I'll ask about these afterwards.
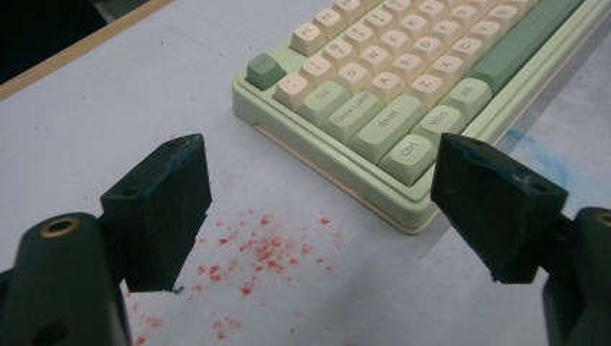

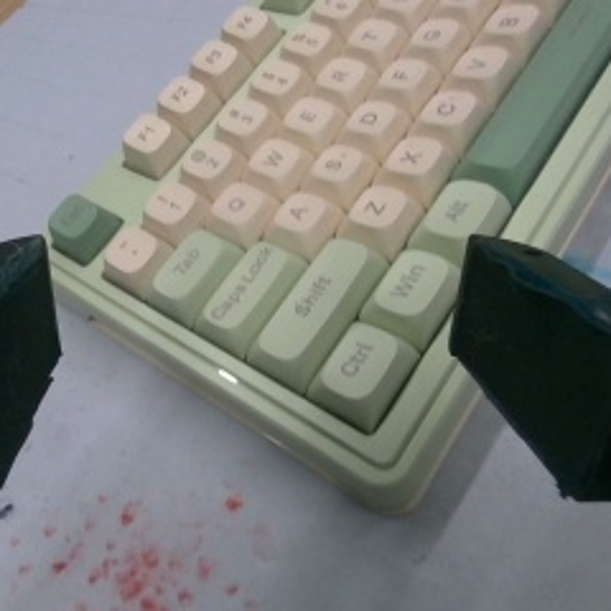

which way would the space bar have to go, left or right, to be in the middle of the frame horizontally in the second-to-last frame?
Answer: left
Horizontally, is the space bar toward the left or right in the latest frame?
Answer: right
